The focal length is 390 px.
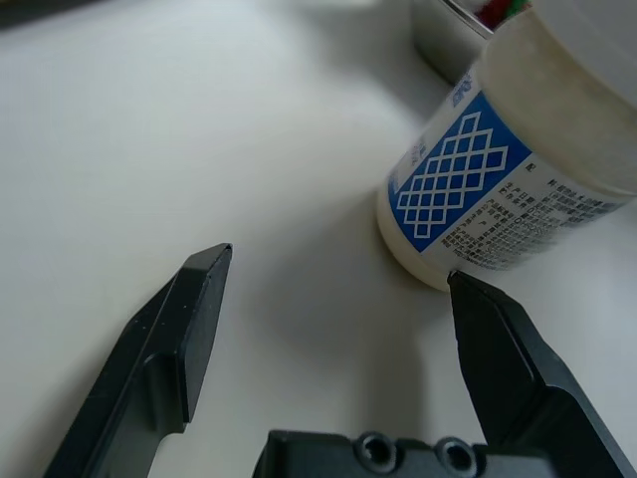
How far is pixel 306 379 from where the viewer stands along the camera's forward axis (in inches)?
3.88

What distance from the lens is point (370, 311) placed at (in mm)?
115

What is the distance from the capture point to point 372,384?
4.08 inches

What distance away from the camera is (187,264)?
89mm

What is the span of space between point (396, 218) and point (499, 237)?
0.104 feet

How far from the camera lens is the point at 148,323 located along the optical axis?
7.1 cm

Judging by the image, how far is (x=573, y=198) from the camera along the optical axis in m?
0.086

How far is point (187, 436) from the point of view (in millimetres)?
79

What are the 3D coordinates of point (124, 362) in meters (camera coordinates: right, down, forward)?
(-0.032, 0.020, 0.064)

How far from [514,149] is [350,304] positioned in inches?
2.30

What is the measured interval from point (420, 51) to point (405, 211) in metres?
0.129

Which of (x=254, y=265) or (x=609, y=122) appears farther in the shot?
(x=254, y=265)

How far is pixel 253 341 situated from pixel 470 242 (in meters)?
0.063

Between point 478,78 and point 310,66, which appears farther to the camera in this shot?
point 310,66

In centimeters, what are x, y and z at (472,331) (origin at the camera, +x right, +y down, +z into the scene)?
(3.7, 2.2, 9.5)

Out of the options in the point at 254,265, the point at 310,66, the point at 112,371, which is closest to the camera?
the point at 112,371

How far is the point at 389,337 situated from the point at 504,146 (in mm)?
59

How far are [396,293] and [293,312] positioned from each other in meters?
0.034

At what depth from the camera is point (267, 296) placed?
107mm

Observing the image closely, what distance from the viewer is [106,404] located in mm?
58

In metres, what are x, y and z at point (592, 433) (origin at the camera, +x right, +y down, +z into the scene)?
(0.044, 0.031, 0.063)

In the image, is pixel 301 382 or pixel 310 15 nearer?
pixel 301 382

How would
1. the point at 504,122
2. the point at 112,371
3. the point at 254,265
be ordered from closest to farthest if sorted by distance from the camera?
1. the point at 112,371
2. the point at 504,122
3. the point at 254,265
